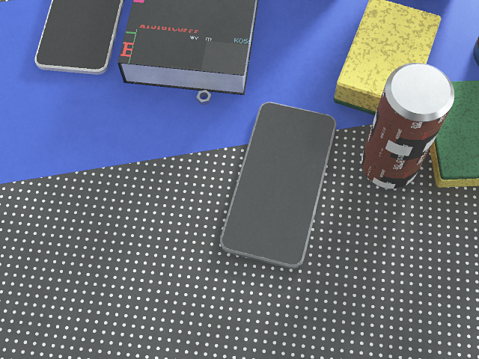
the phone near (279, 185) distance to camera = 0.617 meters
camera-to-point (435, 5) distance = 0.710 meters
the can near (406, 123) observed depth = 0.513 meters
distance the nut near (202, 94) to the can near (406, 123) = 0.229 meters
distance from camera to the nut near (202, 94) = 0.666 meters
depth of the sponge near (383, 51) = 0.645 meters
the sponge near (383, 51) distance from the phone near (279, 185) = 0.167 meters
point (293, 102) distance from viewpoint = 0.664 meters
